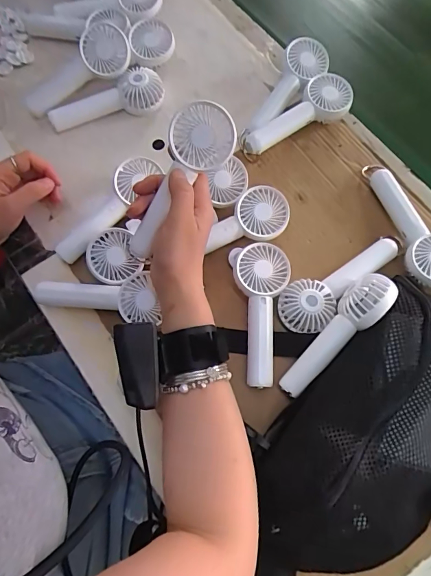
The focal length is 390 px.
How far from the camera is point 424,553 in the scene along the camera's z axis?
0.345 m

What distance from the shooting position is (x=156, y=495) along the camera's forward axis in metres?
0.363

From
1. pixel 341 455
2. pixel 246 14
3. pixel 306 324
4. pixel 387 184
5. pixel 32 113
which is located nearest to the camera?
pixel 341 455

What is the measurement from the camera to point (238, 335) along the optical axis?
40.8 centimetres

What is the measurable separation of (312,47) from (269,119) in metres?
0.117

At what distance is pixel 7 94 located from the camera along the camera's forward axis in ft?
1.622

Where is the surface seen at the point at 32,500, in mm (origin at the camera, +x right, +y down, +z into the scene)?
(-121, 140, 258)

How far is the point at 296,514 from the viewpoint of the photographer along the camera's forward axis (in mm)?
309

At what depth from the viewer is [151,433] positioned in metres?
0.373

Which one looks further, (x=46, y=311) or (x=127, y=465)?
(x=127, y=465)

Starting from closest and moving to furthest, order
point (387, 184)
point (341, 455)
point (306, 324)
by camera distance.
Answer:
point (341, 455)
point (306, 324)
point (387, 184)

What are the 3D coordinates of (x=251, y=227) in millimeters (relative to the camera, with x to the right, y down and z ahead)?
(39, -66, 423)

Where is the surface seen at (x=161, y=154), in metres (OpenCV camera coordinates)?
(-0.066, -0.165, 0.482)

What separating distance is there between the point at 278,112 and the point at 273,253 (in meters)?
0.184

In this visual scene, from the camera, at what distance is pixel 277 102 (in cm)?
47.6

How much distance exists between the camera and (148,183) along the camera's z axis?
35.7 cm

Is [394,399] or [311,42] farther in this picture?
[311,42]

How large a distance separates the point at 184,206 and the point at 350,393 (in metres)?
0.216

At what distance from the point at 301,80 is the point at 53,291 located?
1.268 ft

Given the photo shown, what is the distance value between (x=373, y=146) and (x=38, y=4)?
492 mm

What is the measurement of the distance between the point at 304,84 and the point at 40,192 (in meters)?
0.340

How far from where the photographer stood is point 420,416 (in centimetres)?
33.6
